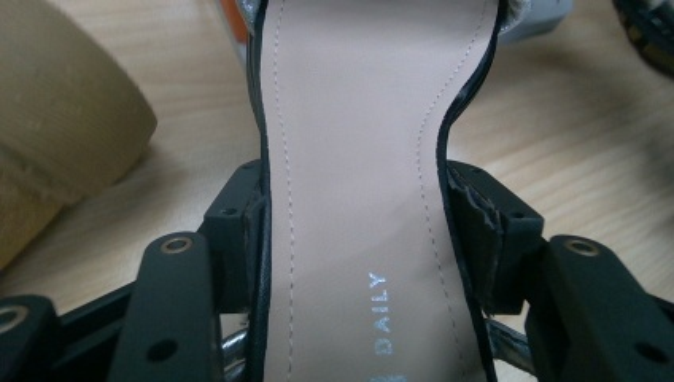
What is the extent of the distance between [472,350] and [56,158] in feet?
0.408

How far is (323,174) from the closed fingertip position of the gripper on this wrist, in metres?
0.017

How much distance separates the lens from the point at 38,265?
0.141m

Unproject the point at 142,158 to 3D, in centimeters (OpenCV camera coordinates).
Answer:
(-9.3, -1.6, 16.4)

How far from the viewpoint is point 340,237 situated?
8.6 centimetres

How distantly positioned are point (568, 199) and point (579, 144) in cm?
4.3

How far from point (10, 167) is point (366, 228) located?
10.0 centimetres

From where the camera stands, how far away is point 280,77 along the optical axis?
10.1 centimetres

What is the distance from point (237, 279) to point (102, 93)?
0.249 feet

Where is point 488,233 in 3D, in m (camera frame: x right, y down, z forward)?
(0.034, 0.009, 0.076)

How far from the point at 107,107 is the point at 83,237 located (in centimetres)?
7.1

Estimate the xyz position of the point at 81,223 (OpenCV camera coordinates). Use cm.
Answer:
(-11.1, 1.4, 14.9)

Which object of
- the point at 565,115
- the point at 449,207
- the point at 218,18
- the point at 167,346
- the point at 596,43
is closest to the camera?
the point at 167,346

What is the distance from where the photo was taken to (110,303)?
0.066m

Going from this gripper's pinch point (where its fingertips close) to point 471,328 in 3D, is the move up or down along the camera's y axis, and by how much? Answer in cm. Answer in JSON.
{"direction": "down", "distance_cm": 3.6}

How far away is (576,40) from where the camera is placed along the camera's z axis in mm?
252

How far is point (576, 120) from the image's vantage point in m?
0.224

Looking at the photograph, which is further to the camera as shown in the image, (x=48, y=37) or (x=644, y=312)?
(x=48, y=37)

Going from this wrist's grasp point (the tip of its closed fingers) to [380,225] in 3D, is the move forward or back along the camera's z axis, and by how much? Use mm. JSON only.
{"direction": "back", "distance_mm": 20}

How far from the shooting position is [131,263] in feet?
0.484

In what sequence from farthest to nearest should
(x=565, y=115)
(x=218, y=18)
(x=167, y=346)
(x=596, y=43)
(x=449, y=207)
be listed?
(x=596, y=43)
(x=565, y=115)
(x=218, y=18)
(x=449, y=207)
(x=167, y=346)

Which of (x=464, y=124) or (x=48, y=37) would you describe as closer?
(x=48, y=37)

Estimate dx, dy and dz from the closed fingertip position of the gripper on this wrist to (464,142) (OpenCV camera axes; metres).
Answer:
(0.070, -0.024, 0.094)

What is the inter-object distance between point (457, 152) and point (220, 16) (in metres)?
0.159

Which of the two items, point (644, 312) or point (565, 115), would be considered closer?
point (644, 312)

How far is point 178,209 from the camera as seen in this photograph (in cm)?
15.9

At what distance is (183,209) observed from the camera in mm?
159
